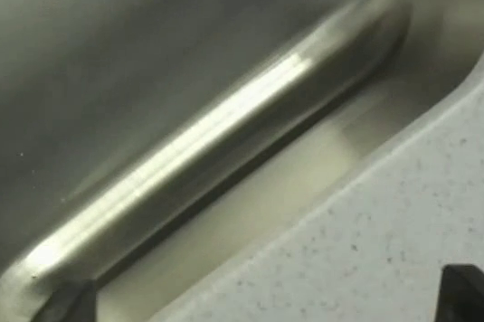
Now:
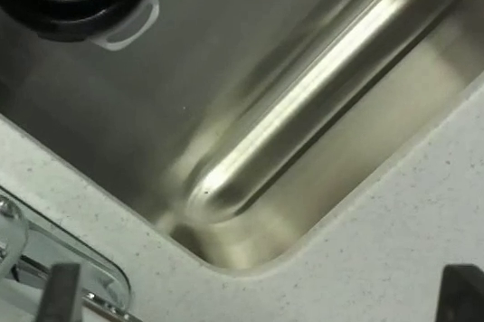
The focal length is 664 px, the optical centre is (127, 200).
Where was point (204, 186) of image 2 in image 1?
[28, 264]
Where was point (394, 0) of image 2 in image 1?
[302, 60]
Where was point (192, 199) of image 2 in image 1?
[5, 279]
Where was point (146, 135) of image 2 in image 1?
out of view
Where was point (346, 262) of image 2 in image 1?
out of view
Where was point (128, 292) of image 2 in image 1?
out of view
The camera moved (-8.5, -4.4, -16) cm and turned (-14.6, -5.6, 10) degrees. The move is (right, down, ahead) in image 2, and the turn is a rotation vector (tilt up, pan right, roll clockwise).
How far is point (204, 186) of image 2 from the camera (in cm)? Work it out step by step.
Match in image 1: (28, 264)
Lens distortion: small
With the camera's turn undone = (28, 264) rotated by (14.6, 5.6, -10) degrees = (91, 105)
Disparity in x = 91 − 204 = -113 px
Pixels from centre = 91 − 127 = -36 px
Depth = (focal length × move right − pixels from centre × move ahead) / disparity = (664 × (-8.5) − (-36) × (-16)) / (-113) = (-5644 − 576) / (-113) = -6220 / (-113) = 55.0 cm
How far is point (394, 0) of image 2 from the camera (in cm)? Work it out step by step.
Match in image 1: (302, 60)
Lens distortion: small
With the camera's turn undone = (302, 60) rotated by (14.6, 5.6, -10) degrees = (348, -178)
Disparity in y = -178 − 0 = -178 px
Pixels from centre = -178 − 200 = -378 px
Depth = (focal length × move down − pixels from centre × move ahead) / disparity = (664 × (-4.4) − (-378) × (-16)) / (-178) = (-2921.6 − 6048) / (-178) = -8969.6 / (-178) = 50.4 cm
